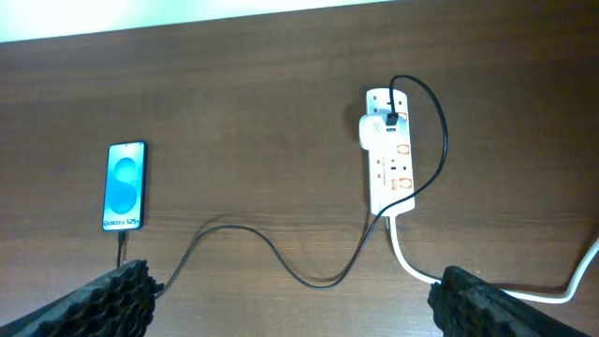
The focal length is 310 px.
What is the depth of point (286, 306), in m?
0.469
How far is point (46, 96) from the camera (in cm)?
62.0
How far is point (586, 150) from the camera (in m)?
0.468
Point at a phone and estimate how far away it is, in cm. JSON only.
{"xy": [125, 168], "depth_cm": 54.9}
